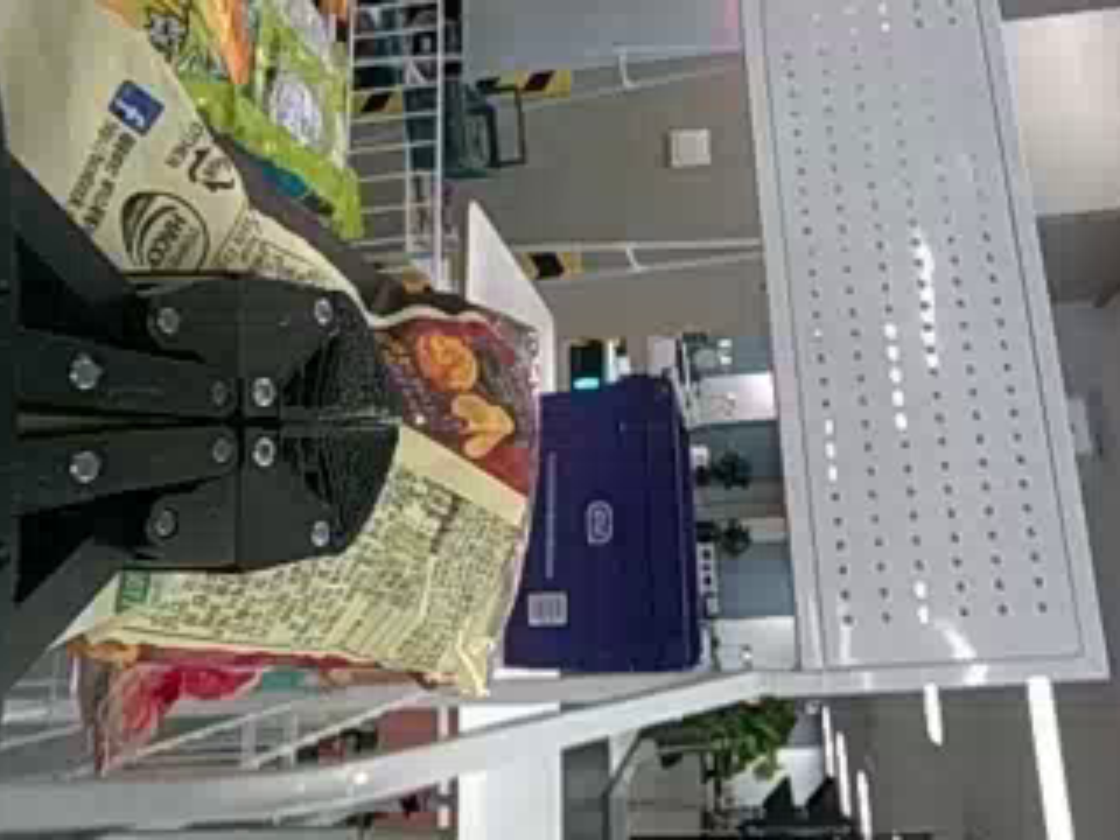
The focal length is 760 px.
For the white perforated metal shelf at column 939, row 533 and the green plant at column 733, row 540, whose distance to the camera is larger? The green plant is the more distant one.
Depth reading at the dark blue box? Looks like 132.1 cm.
